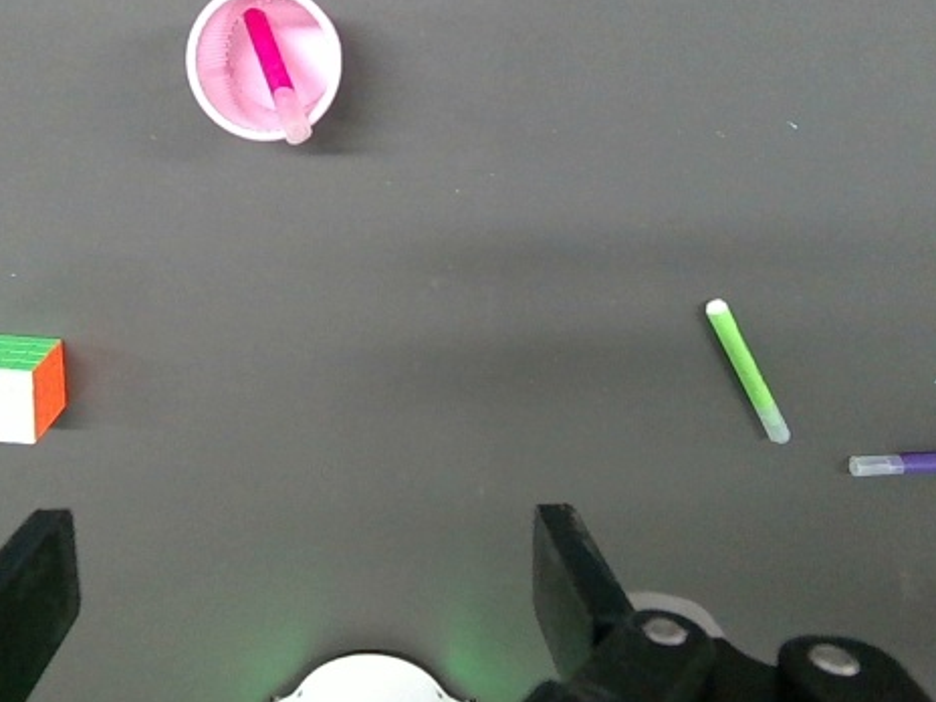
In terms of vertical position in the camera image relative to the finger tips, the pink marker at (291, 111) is further up.
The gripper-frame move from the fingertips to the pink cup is 7.8 centimetres left, 15.9 centimetres up and 36.1 centimetres forward.
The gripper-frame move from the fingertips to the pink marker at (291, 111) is 2.9 centimetres left, 12.4 centimetres up and 30.8 centimetres forward.
